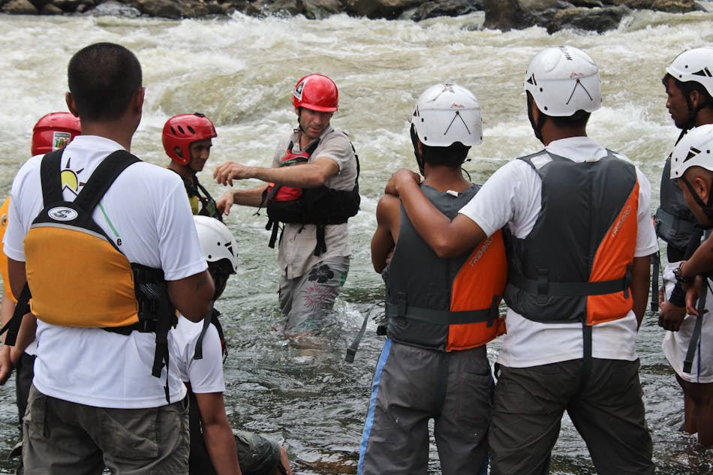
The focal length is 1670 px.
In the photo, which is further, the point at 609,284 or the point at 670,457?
the point at 670,457

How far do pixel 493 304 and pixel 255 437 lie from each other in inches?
53.9

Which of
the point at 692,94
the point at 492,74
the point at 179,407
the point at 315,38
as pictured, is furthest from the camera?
the point at 315,38

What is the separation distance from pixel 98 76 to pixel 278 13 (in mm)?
43267

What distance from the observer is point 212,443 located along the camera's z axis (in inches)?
242

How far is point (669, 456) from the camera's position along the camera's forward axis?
866 centimetres

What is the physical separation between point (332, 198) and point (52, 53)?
25775mm

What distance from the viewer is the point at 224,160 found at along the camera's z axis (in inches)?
958

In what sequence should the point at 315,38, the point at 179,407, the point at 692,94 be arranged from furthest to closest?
the point at 315,38, the point at 692,94, the point at 179,407

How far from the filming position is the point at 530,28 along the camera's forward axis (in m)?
41.5

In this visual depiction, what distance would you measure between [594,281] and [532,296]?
0.24 meters

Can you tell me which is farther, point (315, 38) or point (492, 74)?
point (315, 38)

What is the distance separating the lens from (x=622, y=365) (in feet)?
20.4

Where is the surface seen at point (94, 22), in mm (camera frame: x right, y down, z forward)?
(-6858, -5647, 43723)

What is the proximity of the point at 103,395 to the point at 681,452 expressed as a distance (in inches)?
170

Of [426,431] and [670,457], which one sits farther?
[670,457]

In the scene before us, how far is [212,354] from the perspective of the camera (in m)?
6.07

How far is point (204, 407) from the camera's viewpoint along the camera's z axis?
20.0ft

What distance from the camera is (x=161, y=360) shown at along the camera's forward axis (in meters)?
5.28

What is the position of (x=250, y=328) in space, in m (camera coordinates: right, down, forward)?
(-0.85, 0.72, 13.29)

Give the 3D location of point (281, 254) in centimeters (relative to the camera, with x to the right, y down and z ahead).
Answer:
(-52, 12, 1166)

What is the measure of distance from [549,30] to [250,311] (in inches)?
1081

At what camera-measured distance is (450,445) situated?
252 inches
